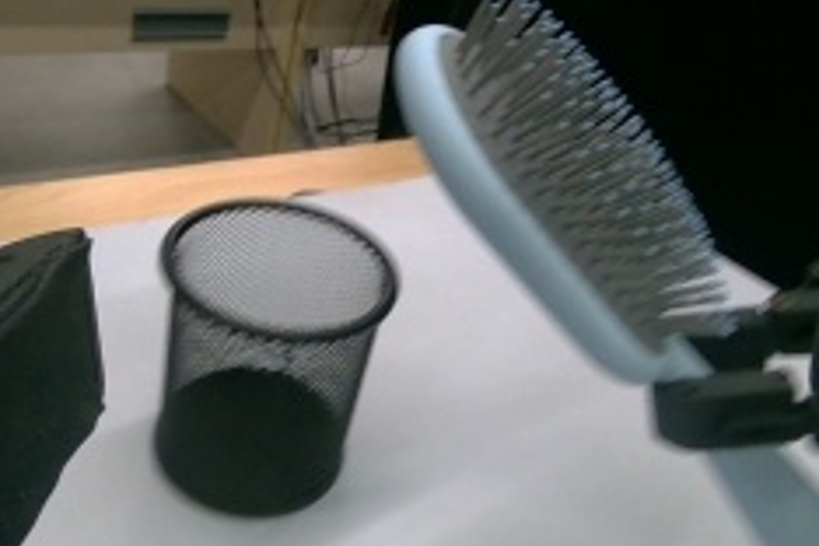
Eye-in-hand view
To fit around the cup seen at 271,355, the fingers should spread 72mm.
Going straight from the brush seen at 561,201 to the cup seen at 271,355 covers 114mm.
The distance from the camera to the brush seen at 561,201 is 203mm.
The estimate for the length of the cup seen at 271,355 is 127mm.
